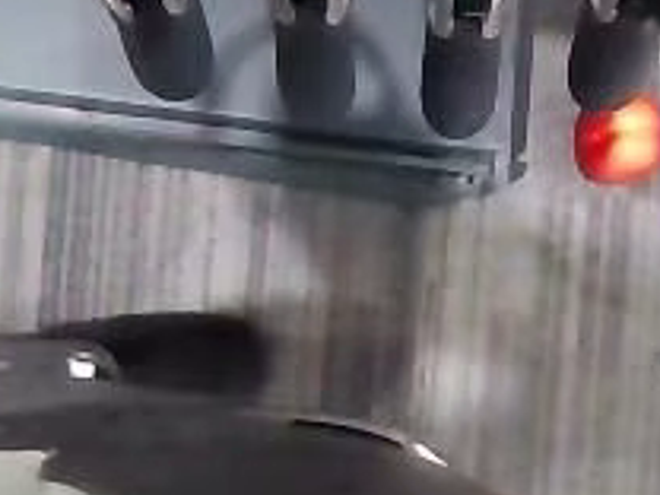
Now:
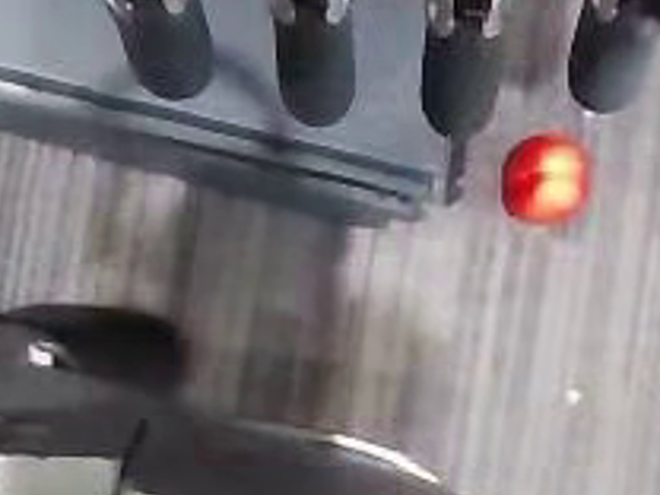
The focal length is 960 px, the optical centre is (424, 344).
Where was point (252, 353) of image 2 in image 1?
[332, 345]
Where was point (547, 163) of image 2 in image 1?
[621, 122]
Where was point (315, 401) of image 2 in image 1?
[397, 386]
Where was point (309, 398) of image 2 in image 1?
[391, 383]
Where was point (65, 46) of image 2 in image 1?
[113, 60]
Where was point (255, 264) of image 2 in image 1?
[328, 256]
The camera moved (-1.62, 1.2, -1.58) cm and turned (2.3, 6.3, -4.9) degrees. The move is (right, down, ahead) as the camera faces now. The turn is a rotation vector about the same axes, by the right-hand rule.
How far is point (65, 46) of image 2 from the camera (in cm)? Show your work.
In image 1: (113, 60)
Lens distortion: small
With the camera's turn undone = (113, 60) rotated by (-2.3, -6.3, 4.9) degrees = (21, 60)
Disparity in x = 21 - 65 = -44 px
Pixels from centre = 21 - 424 = -403 px
Depth = (focal length × move right - pixels from centre × move ahead) / disparity = (960 × (-1.62) - (-403) × (-1.58)) / (-44) = (-1555.2 - 636.74) / (-44) = -2191.94 / (-44) = 49.8 cm
